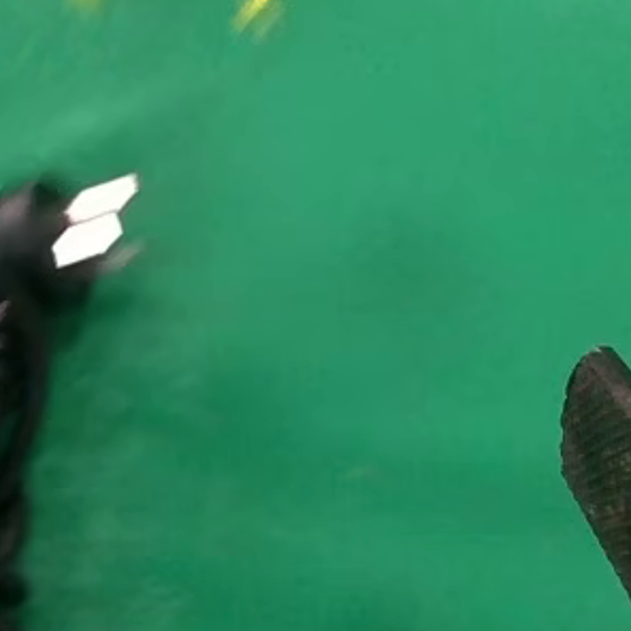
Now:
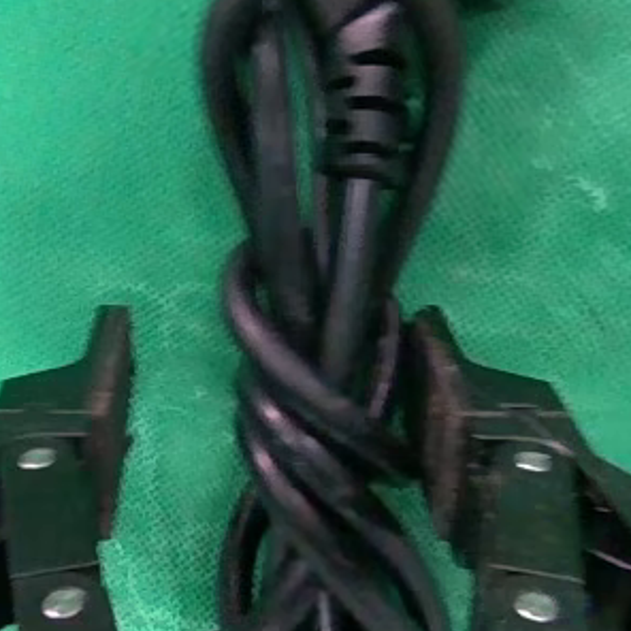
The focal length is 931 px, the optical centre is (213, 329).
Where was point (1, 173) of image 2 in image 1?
out of view
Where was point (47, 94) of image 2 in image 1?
out of view
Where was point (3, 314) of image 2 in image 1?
out of view
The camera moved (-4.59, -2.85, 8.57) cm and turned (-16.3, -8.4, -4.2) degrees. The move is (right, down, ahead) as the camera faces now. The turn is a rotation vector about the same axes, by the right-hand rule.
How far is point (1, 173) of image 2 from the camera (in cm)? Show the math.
Match in image 1: out of view, so can't triangulate
Estimated depth ≈ 15.9 cm
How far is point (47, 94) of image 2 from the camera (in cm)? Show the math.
Match in image 1: out of view, so can't triangulate
Estimated depth ≈ 15.6 cm
